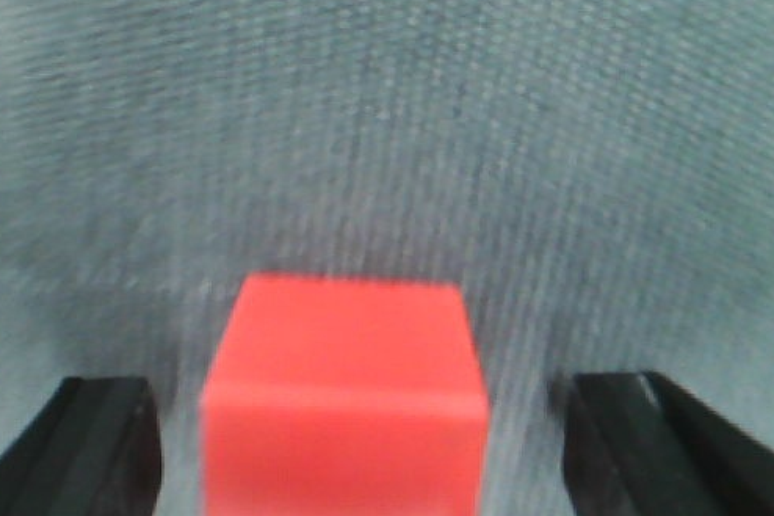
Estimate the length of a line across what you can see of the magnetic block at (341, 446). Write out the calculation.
Real span: about 3.3 cm
Endpoints: (202, 446), (484, 446)
Span in pixels = 484 - 202 = 282 px
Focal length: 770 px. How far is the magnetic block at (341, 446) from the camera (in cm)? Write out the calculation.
Distance = focal length * real span / span in pixels = 770 * 3.3 / 282 = 9.0 cm
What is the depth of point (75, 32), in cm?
9.9
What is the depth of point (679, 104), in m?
0.103
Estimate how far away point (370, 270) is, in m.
0.111
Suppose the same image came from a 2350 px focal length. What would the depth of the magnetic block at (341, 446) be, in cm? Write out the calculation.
Distance = focal length * real span / span in pixels = 2350 * 3.3 / 282 = 27.5 cm
